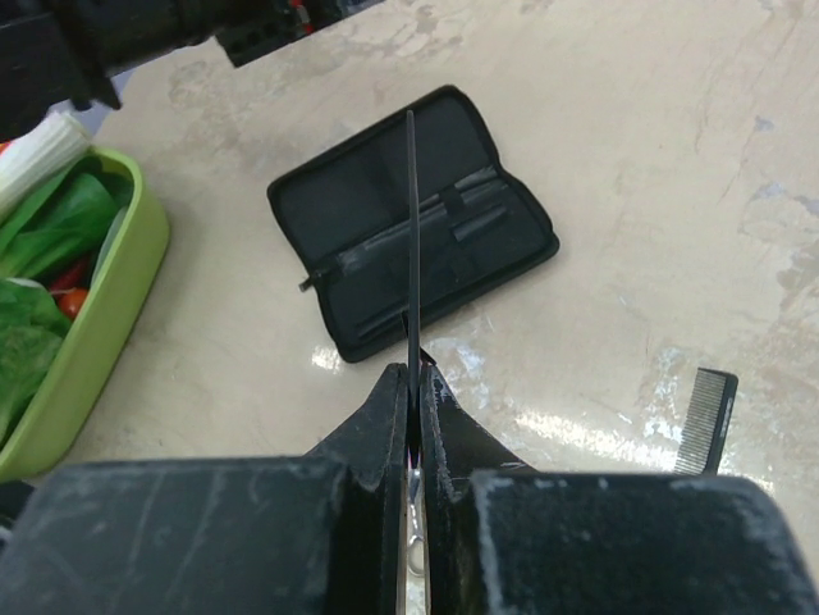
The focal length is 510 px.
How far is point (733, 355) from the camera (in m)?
0.391
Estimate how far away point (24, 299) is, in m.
0.432
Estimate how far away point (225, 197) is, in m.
0.566
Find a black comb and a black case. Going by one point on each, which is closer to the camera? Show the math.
Black comb: at (709, 409), depth ≈ 38.1 cm
Black case: at (342, 205), depth ≈ 49.2 cm
Compare the depths: 38.1 < 49.2
Closer to the camera: black comb
